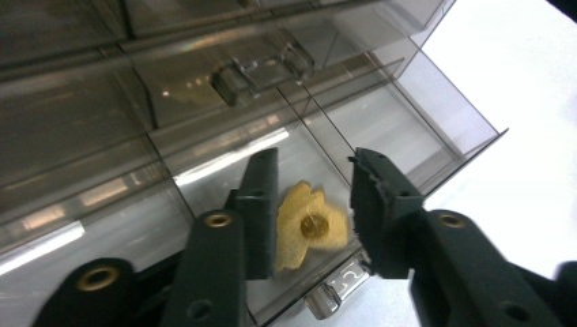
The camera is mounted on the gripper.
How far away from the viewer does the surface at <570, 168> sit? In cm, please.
Close to 19.3 cm.
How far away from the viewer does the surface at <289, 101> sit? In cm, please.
Close to 14.6 cm.
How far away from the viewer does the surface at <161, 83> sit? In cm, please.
Close to 7.9 cm.
